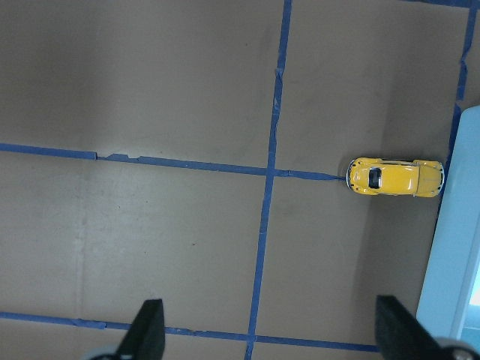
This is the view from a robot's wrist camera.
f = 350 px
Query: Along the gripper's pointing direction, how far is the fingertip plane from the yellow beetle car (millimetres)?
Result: 285 mm
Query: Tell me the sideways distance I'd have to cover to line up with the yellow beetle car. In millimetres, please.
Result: right 150 mm
